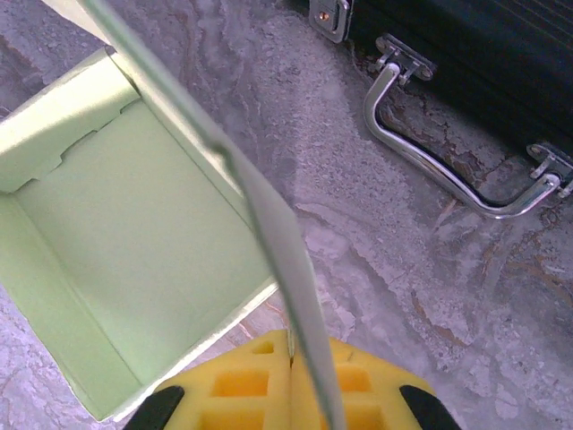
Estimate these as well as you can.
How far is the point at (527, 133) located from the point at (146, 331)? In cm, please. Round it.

22 cm

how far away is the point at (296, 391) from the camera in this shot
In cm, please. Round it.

6 cm

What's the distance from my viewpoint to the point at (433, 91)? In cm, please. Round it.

20 cm

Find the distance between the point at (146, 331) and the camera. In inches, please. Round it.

8 in

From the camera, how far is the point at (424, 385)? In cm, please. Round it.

6 cm

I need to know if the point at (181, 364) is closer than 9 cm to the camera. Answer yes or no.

No

